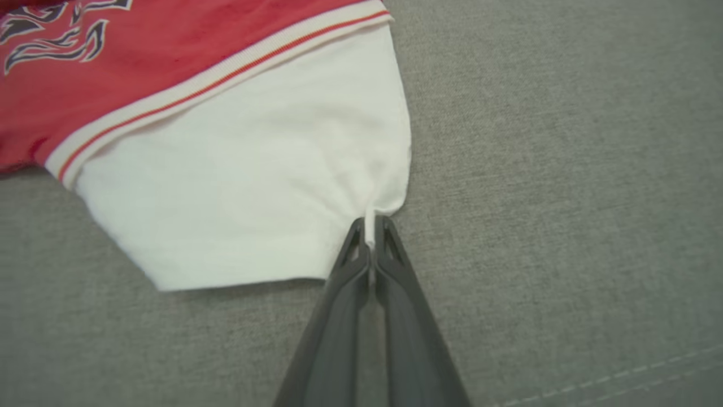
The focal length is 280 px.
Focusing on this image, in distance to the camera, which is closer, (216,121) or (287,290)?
(287,290)

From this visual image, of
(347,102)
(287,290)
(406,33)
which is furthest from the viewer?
(406,33)

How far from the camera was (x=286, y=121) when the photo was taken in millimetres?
118

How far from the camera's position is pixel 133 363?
0.092 metres

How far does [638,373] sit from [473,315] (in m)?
0.054

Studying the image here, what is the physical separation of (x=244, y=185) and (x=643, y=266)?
0.478 feet

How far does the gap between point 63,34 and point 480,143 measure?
23.7cm

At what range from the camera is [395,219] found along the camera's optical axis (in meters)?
0.103

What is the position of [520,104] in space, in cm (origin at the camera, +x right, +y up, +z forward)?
(6.8, 4.1, 11.8)

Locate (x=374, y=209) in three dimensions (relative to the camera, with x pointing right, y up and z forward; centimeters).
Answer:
(0.5, -0.3, 10.2)

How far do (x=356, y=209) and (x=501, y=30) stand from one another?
0.396 feet

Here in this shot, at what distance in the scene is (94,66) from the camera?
13.7cm

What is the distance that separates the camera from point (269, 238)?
4.09 inches

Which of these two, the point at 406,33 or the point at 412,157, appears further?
the point at 406,33

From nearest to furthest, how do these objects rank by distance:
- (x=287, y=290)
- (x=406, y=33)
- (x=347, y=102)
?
1. (x=287, y=290)
2. (x=347, y=102)
3. (x=406, y=33)

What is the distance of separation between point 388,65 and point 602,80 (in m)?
0.096

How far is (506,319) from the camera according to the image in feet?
0.292

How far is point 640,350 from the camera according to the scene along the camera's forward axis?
0.083 meters

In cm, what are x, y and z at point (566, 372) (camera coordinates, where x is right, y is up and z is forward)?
(6.4, -5.3, 8.3)

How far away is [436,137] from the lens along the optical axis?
0.374ft

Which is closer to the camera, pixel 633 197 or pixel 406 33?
pixel 633 197

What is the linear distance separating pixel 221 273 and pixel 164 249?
2.5 centimetres

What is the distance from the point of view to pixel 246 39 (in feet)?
0.443
